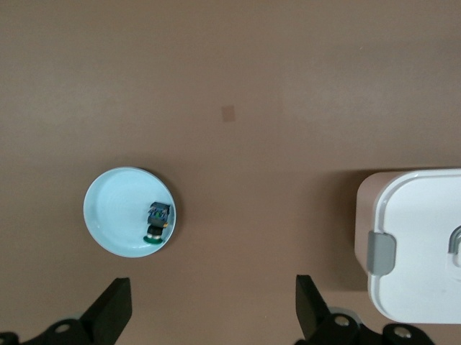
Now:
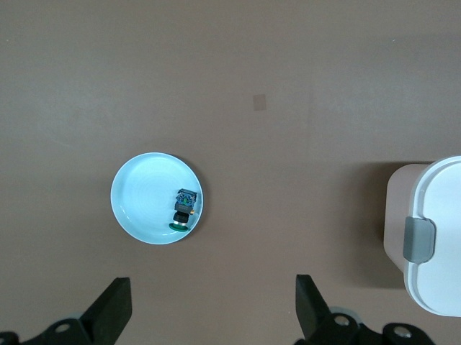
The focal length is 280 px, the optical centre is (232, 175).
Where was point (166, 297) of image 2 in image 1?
[146, 307]
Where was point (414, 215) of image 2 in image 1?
[376, 230]
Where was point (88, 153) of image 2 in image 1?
[58, 169]
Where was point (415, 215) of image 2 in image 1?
[376, 229]
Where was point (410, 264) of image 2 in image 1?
[373, 276]
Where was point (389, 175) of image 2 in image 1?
[359, 182]
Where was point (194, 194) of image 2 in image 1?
[167, 207]
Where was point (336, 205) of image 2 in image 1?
[308, 213]
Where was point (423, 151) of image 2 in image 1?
[391, 158]
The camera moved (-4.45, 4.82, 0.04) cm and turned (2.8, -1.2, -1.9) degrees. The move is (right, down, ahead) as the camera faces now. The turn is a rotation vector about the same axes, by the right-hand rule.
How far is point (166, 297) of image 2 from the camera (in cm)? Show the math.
Match in image 1: (146, 307)
Lens distortion: small
With the camera's turn undone = (146, 307) rotated by (-2.8, 1.2, 1.9) degrees = (146, 320)
Disparity in y = 320 - 297 = 23 px
Pixels from centre = 320 - 175 = 145 px
Depth = (focal length * move down - pixels from centre * move ahead) / disparity = (280 * 4.82 - 145 * 0.04) / 23 = (1349.6 - 5.8) / 23 = 1343.8 / 23 = 58.4 cm
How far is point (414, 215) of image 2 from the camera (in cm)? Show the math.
Match in image 1: (376, 230)
Lens distortion: small
With the camera's turn undone = (376, 230) rotated by (-2.8, 1.2, 1.9) degrees = (383, 250)
Disparity in y = 250 - 215 = 35 px
Pixels from centre = 250 - 175 = 75 px
Depth = (focal length * move down - pixels from centre * move ahead) / disparity = (280 * 4.82 - 75 * 0.04) / 35 = (1349.6 - 3) / 35 = 1346.6 / 35 = 38.5 cm
